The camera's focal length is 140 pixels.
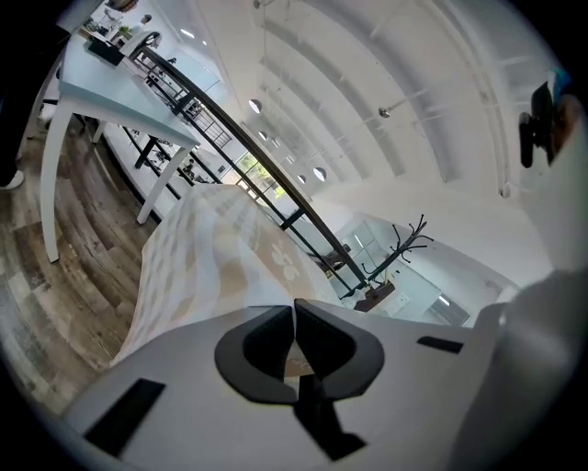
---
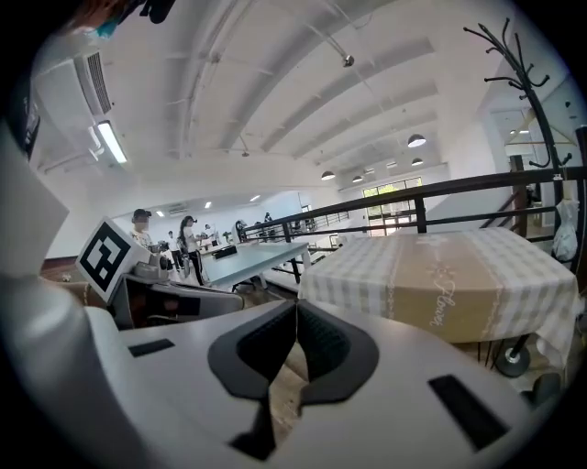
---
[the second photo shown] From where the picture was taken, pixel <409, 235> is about 0.70 m away.
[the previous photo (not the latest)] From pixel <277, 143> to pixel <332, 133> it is 2.86 m.
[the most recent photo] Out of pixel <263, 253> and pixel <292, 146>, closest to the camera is pixel <263, 253>.
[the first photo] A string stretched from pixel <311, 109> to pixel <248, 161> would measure 3.85 m.
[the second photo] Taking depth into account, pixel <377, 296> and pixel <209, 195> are 4.35 m apart.
